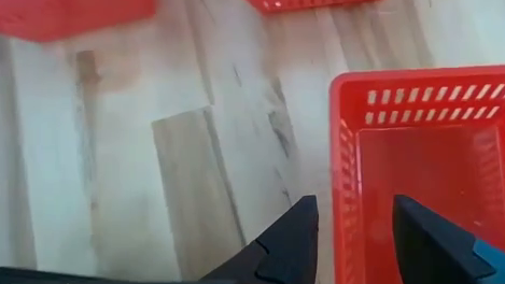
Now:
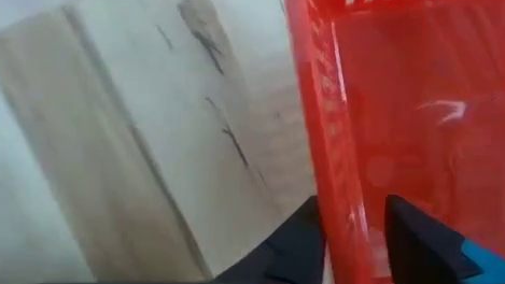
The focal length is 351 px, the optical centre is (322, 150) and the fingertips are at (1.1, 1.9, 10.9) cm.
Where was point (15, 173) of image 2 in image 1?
[149, 200]
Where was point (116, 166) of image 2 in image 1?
[211, 204]
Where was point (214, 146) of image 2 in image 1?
[275, 200]
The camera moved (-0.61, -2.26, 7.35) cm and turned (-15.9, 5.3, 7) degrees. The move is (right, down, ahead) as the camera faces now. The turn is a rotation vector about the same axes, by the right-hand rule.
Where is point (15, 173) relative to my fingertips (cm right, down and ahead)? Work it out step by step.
Match in image 1: (149, 200)
Lens distortion: small
Without the rotation = (149, 200) rotated by (15.9, -5.3, -7) degrees = (110, 126)
Shift in x = 110 - 15 = 95 px
Pixels from centre = 110 - 322 = -212 px
Depth = (focal length · move right - pixels from centre · move ahead) / shift = (351 · (-0.61) - (-212) · 7.35) / 95 = (-214.11 - (-1558.2)) / 95 = 1344.09 / 95 = 14.1 cm
Right of the camera ≈ -12.5 cm
Down from the camera ≈ 1.0 cm
From the fingertips = (right, down, depth) - fingertips = (-12.5, 1.0, 14.1) - (1.1, 1.9, 10.9) = (-13.6, -0.9, 3.2) cm
Between the fingers? no
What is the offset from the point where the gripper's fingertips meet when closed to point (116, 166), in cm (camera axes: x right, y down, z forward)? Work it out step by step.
Match in image 1: (211, 204)
Lens distortion: small
Without the rotation = (211, 204) rotated by (15.9, -5.3, -7) degrees = (177, 122)
Shift in x = 177 - 116 = 61 px
Pixels from centre = 177 - 322 = -145 px
Depth = (focal length · move right - pixels from centre · move ahead) / shift = (351 · (-0.61) - (-145) · 7.35) / 61 = (-214.11 - (-1065.75)) / 61 = 851.64 / 61 = 14.0 cm
Right of the camera = (x - centre x) · depth / focal length = (116 - 322) · 14.0 / 351 = -8.2 cm
Down from the camera = (y - centre y) · depth / focal length = (166 - 150) · 14.0 / 351 = 0.6 cm
From the fingertips = (right, down, depth) - fingertips = (-8.2, 0.6, 14.0) - (1.1, 1.9, 10.9) = (-9.3, -1.3, 3.1) cm
Between the fingers? no
